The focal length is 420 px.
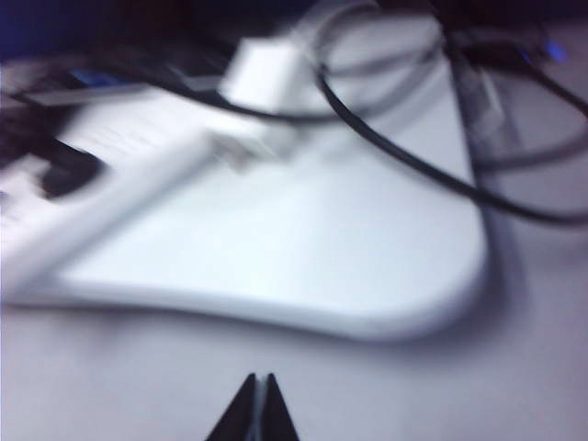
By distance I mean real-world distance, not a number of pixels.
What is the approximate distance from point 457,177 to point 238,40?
0.36 meters

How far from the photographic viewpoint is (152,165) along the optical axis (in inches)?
9.86

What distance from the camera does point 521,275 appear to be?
0.24 metres

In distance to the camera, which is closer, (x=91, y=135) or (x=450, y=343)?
(x=450, y=343)

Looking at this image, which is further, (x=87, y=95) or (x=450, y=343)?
(x=87, y=95)

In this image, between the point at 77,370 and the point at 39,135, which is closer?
the point at 77,370

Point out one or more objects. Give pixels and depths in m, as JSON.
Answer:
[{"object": "charger", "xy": [262, 73], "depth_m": 0.259}, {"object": "socket", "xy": [102, 197], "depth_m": 0.231}]

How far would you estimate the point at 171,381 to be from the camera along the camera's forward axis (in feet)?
0.74

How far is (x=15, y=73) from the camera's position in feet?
2.00

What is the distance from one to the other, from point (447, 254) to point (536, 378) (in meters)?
0.07

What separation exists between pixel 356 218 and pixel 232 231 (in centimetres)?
6.6

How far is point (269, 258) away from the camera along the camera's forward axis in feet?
0.66

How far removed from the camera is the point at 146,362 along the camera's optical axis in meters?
0.24

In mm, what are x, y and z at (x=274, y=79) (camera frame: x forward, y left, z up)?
(253, 15, 84)

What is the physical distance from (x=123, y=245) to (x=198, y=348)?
0.07 m

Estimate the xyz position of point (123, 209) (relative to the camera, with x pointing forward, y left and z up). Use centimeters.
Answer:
(24.4, 10.2, 0.6)

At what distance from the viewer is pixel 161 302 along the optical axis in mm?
207

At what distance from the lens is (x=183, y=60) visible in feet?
1.20
